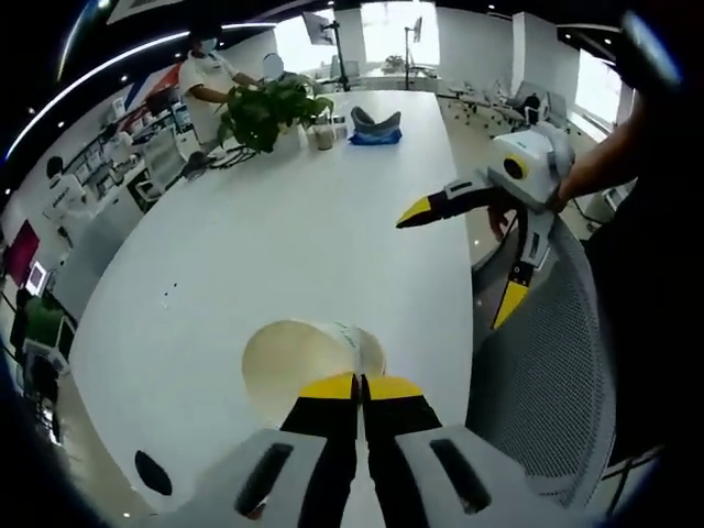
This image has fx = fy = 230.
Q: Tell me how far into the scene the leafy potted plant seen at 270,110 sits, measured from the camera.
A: 54.1 centimetres from the camera.
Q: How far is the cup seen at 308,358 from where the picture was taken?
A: Somewhere near 10.8 centimetres.
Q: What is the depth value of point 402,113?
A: Estimated at 95.6 centimetres.
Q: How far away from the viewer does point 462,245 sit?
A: The camera is 40.0 centimetres from point 462,245.
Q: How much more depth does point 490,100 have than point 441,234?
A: Roughly 238.1 centimetres.
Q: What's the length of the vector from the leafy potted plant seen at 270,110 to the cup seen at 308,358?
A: ~69.7 centimetres
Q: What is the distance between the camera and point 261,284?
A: Depth: 39.2 centimetres.
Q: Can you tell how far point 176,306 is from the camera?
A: I'd say 37.7 centimetres.
